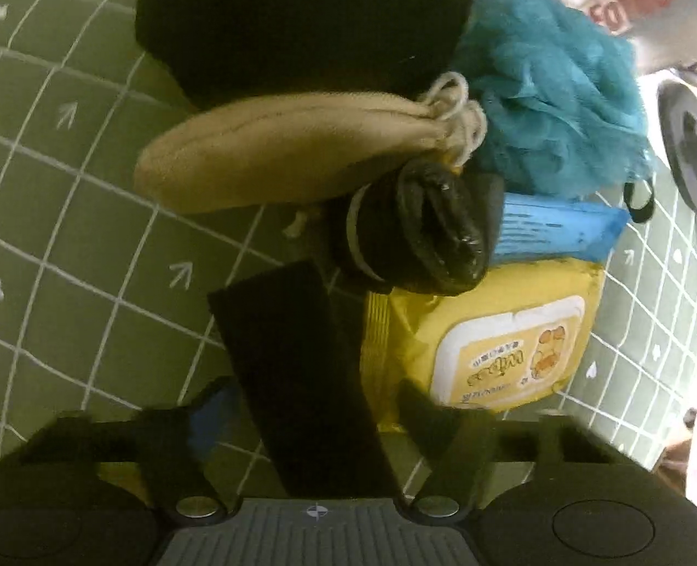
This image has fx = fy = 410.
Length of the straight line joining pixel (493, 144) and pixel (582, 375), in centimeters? 18.2 centimeters
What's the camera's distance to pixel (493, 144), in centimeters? 17.0 centimeters
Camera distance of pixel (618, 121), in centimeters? 13.2 centimeters
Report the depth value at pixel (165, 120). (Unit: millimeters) 169 millimeters
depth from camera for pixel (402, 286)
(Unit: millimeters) 146 millimeters
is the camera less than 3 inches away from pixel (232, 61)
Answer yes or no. no
